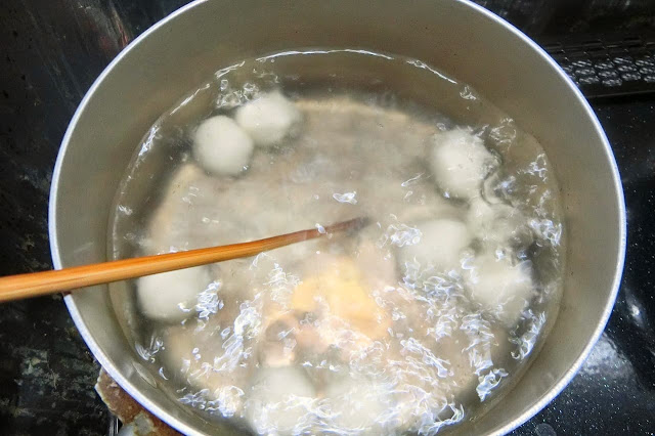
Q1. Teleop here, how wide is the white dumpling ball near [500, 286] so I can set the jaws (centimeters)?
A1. 2.7 cm.

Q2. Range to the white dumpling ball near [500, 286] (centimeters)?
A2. 33.5 cm.

